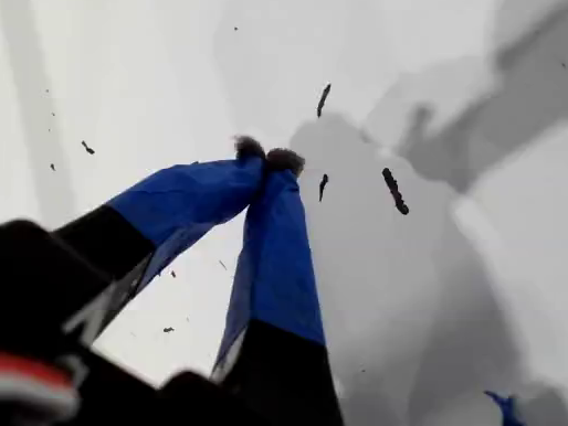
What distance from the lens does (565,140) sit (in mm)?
140

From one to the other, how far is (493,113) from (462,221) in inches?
1.21

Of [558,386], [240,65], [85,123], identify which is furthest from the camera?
[85,123]

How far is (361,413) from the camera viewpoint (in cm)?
18.4

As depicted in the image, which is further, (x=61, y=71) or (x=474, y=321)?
(x=61, y=71)

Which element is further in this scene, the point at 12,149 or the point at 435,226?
the point at 12,149

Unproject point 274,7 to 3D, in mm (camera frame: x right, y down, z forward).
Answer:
(-3, -70, 184)

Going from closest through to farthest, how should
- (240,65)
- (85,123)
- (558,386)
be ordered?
(558,386)
(240,65)
(85,123)

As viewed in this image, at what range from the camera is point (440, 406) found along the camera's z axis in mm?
167

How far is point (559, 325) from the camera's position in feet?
0.48

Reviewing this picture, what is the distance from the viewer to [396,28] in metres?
0.16

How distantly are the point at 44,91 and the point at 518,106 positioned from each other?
0.23 m

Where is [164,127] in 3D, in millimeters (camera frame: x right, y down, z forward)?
(-50, -36, 224)

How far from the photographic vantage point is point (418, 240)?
0.17m

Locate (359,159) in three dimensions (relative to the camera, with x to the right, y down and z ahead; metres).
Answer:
(0.024, -0.017, 0.173)

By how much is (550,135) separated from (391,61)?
0.05m

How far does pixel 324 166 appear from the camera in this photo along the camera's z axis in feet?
0.59

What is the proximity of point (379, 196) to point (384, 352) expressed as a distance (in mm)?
50

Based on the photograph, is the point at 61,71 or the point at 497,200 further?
the point at 61,71

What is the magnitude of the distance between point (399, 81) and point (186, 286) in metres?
0.12

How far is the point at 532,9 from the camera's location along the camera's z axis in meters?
0.14

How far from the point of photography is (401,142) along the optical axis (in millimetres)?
164

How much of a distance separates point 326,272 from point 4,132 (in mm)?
215
